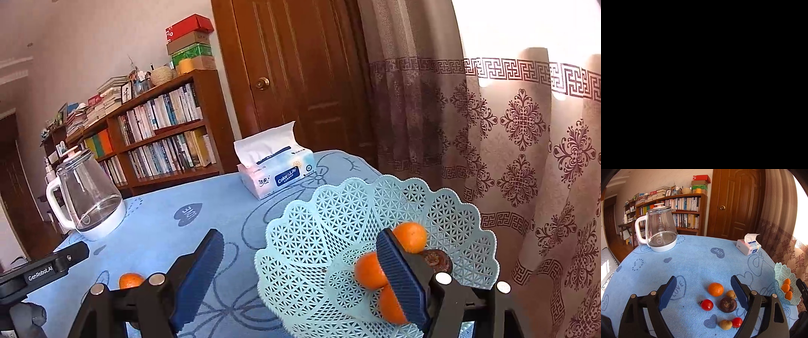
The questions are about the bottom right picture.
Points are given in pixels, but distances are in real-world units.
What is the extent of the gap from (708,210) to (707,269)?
1.117 m

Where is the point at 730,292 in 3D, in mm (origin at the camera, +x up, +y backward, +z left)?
(-94, -178, -68)

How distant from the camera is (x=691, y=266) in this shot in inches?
10.40

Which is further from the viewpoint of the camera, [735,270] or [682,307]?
[735,270]

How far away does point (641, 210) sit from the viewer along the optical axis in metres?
1.187

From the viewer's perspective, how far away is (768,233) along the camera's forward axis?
67.4 centimetres

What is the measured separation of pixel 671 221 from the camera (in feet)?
0.999

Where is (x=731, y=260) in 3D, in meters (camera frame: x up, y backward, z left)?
(-0.024, -0.310, -0.111)

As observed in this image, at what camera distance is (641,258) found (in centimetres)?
25.5

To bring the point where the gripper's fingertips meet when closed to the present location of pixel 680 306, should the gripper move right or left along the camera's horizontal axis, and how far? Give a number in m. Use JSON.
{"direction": "left", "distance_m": 0.055}

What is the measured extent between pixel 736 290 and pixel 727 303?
91mm

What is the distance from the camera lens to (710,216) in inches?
45.34

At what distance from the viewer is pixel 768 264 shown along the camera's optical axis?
0.301 meters

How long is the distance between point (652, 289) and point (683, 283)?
95mm

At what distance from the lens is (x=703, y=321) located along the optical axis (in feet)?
0.432

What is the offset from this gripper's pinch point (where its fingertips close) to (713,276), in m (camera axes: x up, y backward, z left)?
(-0.033, -0.108, -0.030)

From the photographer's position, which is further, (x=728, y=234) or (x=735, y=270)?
(x=728, y=234)

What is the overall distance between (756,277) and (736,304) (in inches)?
6.06

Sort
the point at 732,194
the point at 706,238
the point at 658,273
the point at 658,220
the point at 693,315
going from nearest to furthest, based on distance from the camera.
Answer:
the point at 693,315
the point at 658,273
the point at 658,220
the point at 706,238
the point at 732,194

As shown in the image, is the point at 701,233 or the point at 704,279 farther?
the point at 701,233

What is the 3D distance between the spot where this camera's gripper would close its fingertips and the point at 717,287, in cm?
7.1

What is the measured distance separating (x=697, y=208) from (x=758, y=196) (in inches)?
38.15

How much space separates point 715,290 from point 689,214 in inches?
43.49

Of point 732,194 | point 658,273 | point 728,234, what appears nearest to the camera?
point 658,273

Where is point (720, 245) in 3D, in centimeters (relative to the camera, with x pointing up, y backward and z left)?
(4.5, -39.8, -8.7)

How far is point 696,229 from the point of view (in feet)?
3.667

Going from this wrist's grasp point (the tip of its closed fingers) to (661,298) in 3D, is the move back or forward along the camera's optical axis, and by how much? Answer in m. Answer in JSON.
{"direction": "back", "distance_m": 0.068}
